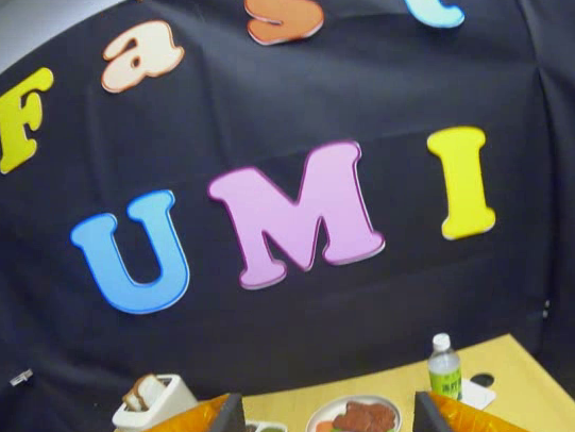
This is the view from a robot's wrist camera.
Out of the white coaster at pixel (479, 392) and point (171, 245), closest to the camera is the white coaster at pixel (479, 392).
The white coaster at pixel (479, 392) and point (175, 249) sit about 751mm from each other.
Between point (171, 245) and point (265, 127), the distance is 378mm.
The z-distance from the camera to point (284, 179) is 784mm.
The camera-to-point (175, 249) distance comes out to 792mm.
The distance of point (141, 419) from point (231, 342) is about 326mm.
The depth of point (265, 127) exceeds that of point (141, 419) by 251mm.
